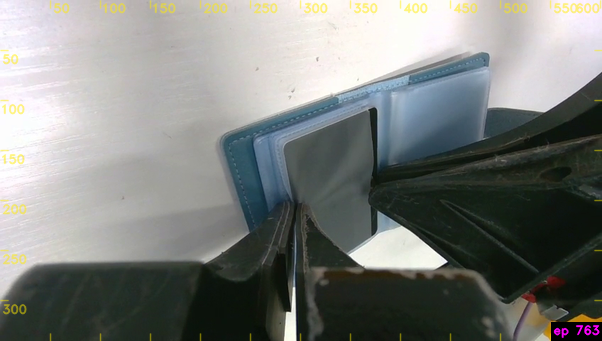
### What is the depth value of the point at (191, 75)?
Around 0.110 metres.

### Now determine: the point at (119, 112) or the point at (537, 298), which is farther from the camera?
The point at (537, 298).

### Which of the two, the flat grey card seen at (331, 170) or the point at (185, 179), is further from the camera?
The flat grey card seen at (331, 170).

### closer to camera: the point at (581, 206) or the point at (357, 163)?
The point at (581, 206).

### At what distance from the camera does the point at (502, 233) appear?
Around 0.137 metres.

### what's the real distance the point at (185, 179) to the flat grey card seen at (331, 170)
Around 0.069 metres.

